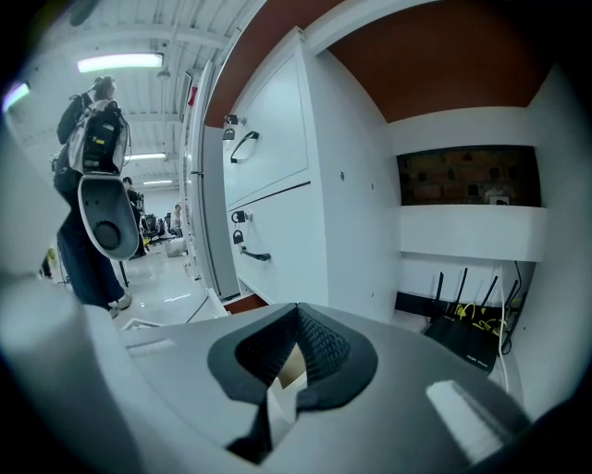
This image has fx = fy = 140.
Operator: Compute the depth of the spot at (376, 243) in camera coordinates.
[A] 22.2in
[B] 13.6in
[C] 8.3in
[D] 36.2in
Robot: [C] 8.3in
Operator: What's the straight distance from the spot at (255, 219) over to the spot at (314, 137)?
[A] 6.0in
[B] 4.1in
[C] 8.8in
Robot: [A] 6.0in
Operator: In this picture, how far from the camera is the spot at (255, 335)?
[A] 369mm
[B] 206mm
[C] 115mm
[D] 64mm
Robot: [D] 64mm
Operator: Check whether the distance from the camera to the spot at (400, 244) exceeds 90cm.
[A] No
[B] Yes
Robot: [A] No
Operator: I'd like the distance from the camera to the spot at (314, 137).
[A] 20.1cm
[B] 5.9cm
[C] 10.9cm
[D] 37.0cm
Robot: [C] 10.9cm
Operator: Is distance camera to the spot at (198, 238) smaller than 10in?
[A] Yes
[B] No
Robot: [B] No
